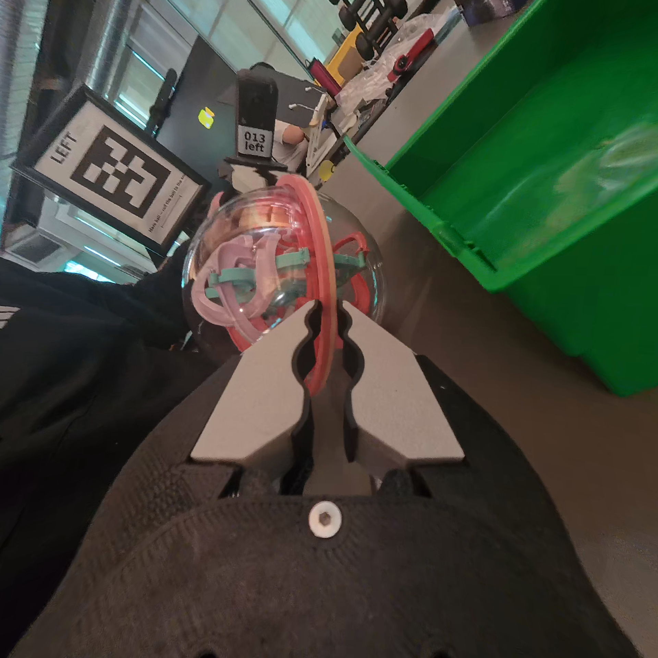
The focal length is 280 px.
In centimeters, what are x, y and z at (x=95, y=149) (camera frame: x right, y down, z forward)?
(-53.7, -41.3, 63.5)

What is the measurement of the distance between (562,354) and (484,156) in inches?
8.31

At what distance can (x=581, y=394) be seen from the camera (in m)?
0.120

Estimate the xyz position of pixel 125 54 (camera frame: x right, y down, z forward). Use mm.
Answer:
(-2643, -3575, 3593)

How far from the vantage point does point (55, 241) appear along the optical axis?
442.3cm

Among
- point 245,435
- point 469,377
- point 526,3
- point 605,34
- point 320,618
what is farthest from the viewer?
point 526,3

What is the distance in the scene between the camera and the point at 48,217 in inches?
167.72

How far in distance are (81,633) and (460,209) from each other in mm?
291

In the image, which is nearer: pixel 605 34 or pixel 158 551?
pixel 158 551

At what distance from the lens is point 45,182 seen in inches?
23.52

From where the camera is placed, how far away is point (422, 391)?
81 millimetres

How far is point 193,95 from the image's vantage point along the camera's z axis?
299.3 cm

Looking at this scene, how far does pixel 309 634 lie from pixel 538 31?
15.28 inches

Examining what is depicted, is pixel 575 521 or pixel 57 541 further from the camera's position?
pixel 57 541

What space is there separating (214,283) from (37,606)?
0.745ft

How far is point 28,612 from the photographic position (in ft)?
0.546

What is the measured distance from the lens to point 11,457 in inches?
7.48
